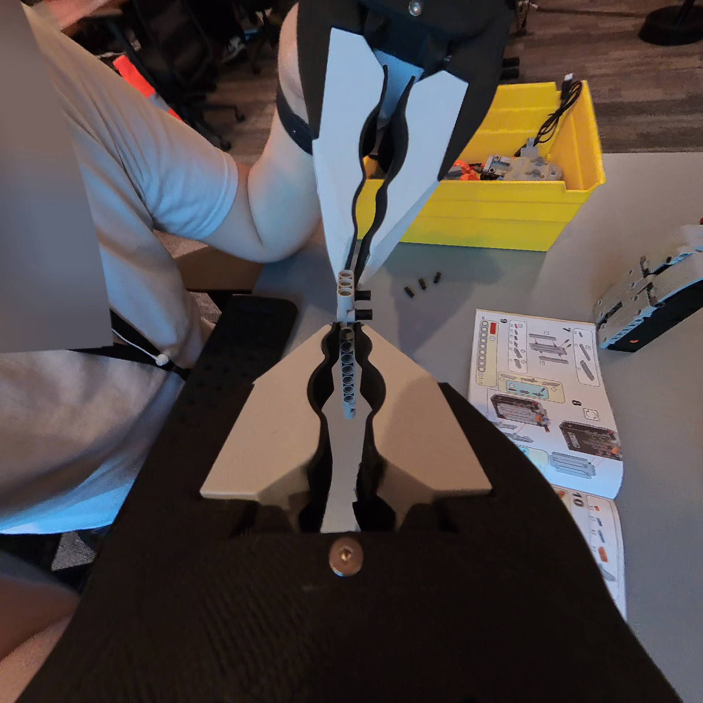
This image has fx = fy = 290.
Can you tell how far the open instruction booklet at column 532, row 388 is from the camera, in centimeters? ~29.6 cm
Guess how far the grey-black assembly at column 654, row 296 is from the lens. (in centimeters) ~25.2 cm
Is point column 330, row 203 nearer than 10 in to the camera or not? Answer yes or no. yes
